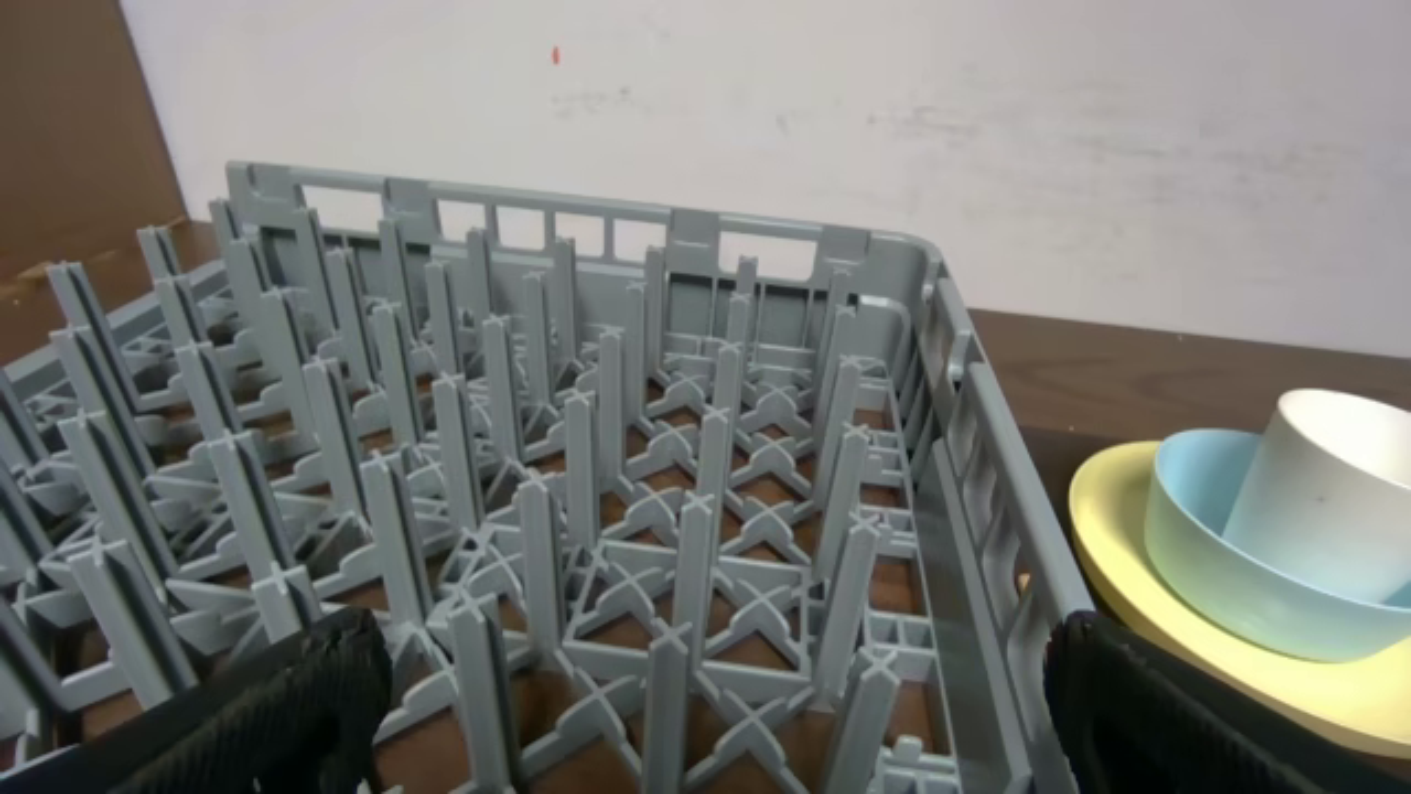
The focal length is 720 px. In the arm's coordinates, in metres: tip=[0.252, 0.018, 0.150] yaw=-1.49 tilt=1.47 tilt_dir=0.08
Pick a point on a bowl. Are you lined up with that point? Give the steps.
Bowl: at (1310, 625)
Where the gripper would land if it went straight down: below the image
Error right in the image ≈ 0.248 m
Error up in the image ≈ 0.130 m
Image right, in the arm's axes = (cos(yaw), sin(yaw)) = (cos(-1.49), sin(-1.49)) = (0.081, -0.997)
Image up, in the arm's axes = (-sin(yaw), cos(yaw)) = (0.997, 0.081)
Move = error right · image right + error up · image up = 0.248 · (0.081, -0.997) + 0.130 · (0.997, 0.081) = (0.150, -0.237) m
Goal = tip + move = (0.252, 0.018) + (0.150, -0.237) = (0.402, -0.219) m
Length of the move = √(0.150² + (-0.237)²) = 0.280 m
Lined up (within 0.02 m)? 0.280 ≥ 0.02, so no
